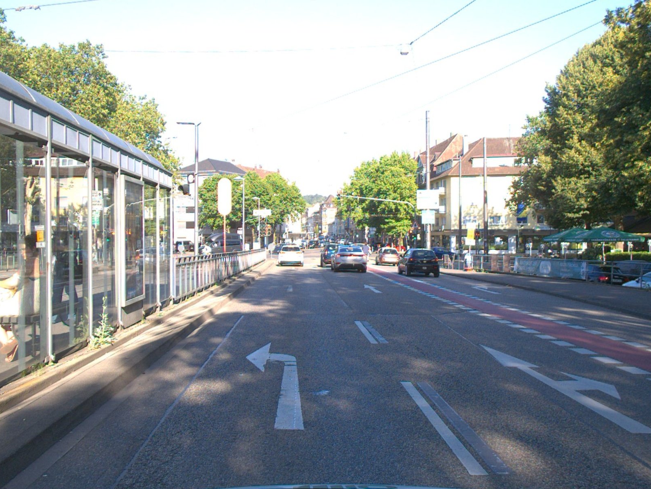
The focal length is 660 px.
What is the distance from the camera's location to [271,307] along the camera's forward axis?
16.5m

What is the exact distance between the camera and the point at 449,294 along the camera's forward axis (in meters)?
21.5

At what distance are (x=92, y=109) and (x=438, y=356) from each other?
175 feet

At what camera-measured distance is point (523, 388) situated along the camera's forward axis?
733 centimetres

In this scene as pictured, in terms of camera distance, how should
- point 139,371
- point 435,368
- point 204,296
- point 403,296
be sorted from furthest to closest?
point 403,296 → point 204,296 → point 435,368 → point 139,371

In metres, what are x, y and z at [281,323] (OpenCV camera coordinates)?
(-0.87, 1.49, 13.03)

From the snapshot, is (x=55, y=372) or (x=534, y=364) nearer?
(x=55, y=372)

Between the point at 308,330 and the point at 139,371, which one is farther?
the point at 308,330

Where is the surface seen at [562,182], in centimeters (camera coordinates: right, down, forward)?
(1915, -477, 5351)

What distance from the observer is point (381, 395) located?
6.84 meters

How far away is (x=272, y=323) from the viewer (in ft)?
42.7

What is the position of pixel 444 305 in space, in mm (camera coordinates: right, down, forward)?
(3133, 1542, 17438)

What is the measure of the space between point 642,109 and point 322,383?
96.1 ft

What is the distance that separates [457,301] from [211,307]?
7.58 m

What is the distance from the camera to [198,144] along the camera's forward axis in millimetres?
17804

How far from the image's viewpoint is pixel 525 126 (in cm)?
7585

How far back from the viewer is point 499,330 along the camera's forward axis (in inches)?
485

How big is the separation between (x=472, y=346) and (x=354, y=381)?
11.4ft

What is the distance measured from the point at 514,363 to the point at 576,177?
48465mm

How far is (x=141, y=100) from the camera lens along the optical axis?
78.2m

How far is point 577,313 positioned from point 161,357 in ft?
35.6

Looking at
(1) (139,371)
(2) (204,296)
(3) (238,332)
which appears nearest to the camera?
(1) (139,371)

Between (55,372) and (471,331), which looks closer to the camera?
(55,372)
